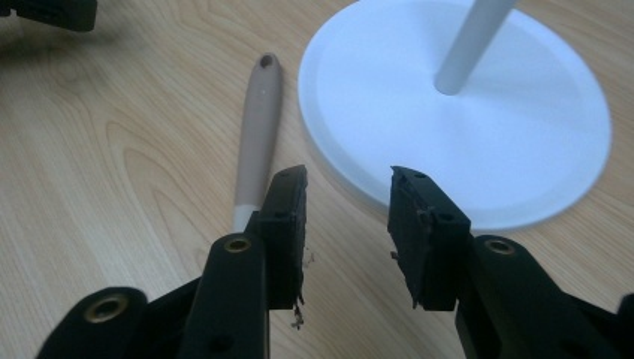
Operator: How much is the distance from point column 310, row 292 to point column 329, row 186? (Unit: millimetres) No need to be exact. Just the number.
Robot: 64
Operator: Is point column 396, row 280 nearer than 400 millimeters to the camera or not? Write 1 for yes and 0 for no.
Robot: 1
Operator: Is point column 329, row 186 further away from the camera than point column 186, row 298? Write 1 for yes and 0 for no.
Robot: 1
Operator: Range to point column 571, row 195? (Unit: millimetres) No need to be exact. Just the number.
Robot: 188
